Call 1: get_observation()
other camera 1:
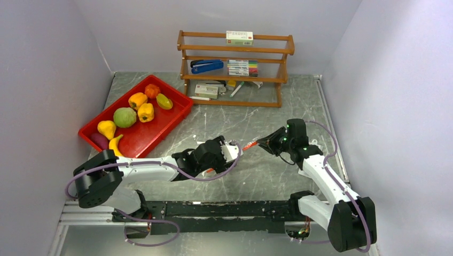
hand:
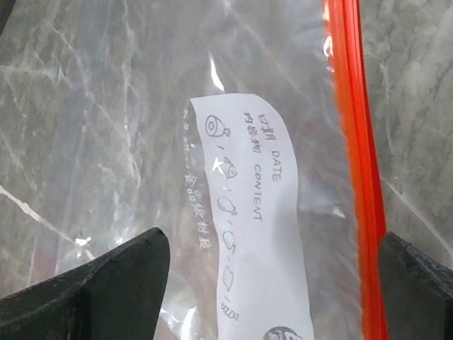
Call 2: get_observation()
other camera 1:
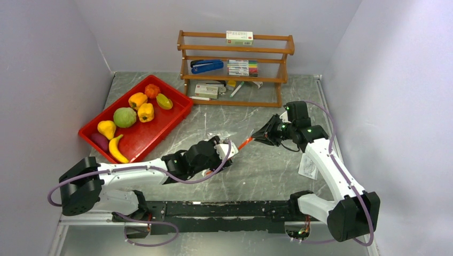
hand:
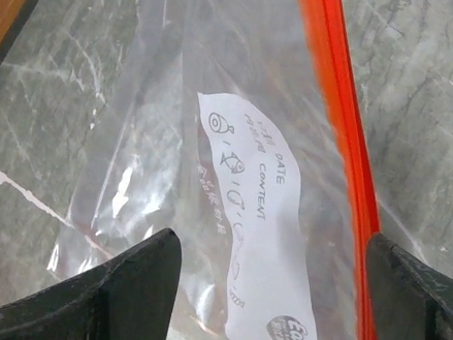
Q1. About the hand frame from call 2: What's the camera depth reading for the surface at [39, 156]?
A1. 36.0cm

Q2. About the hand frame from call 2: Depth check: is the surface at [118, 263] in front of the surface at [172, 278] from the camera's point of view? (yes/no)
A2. Yes

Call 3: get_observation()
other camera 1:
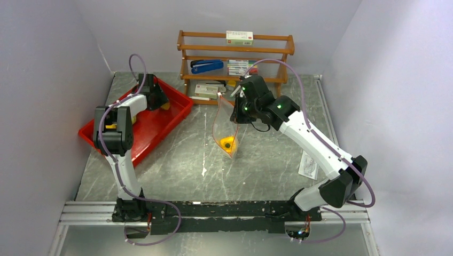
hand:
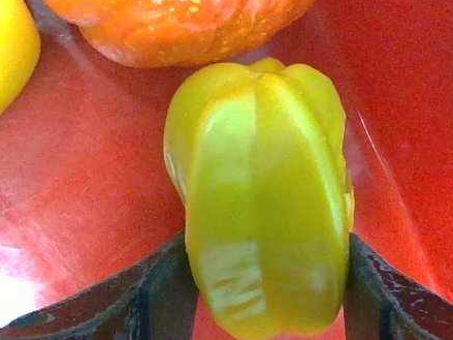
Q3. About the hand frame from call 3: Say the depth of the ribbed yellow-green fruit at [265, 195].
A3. 10.2cm

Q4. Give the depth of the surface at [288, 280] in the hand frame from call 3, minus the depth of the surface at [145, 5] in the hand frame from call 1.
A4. -18.9cm

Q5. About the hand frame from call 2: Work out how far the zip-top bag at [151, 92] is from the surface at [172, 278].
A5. 20.9cm

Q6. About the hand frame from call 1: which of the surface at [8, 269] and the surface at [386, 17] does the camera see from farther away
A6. The surface at [8, 269]

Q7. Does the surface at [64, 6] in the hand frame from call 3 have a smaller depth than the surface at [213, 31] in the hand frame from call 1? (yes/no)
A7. Yes

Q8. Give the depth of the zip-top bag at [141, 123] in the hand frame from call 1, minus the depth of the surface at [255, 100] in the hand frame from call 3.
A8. 19.2cm

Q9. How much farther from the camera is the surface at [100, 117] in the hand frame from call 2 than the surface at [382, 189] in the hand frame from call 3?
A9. 16.7cm

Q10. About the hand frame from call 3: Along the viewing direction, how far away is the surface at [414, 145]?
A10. 15.1cm

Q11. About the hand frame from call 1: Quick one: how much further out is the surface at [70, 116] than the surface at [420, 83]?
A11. 11.3cm

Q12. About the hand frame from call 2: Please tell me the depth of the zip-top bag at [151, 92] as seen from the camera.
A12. 32.8cm

